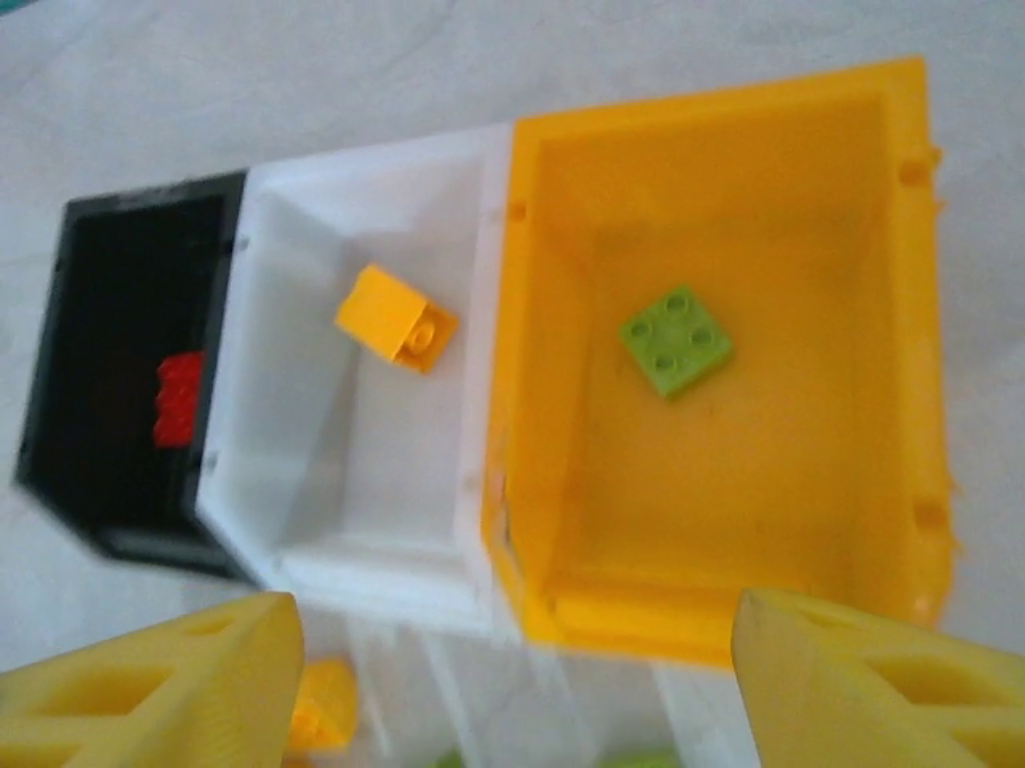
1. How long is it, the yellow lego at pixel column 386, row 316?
4.9 centimeters
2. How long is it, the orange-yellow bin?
17.8 centimeters
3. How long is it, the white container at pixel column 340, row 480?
18.6 centimeters
